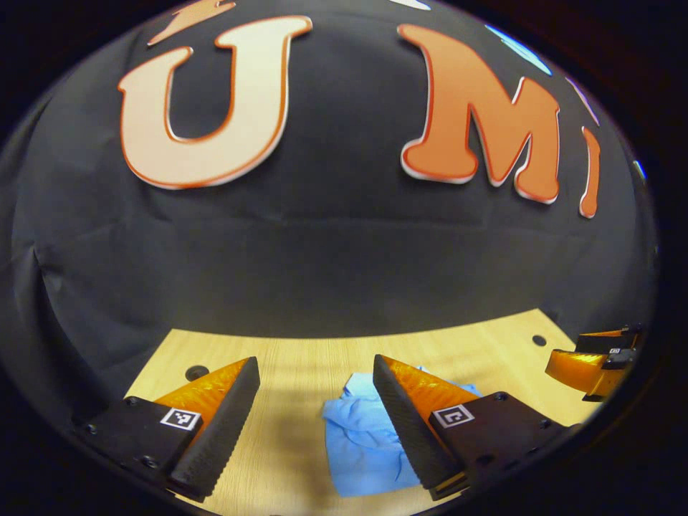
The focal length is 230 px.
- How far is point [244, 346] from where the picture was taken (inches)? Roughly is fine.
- 18 inches
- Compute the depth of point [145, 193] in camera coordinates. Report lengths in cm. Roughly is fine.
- 26 centimetres
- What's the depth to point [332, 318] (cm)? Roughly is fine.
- 42 centimetres
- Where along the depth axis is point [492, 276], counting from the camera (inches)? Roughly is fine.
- 16 inches
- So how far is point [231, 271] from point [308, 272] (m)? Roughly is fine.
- 0.13 metres
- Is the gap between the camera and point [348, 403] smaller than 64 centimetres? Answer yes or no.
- yes
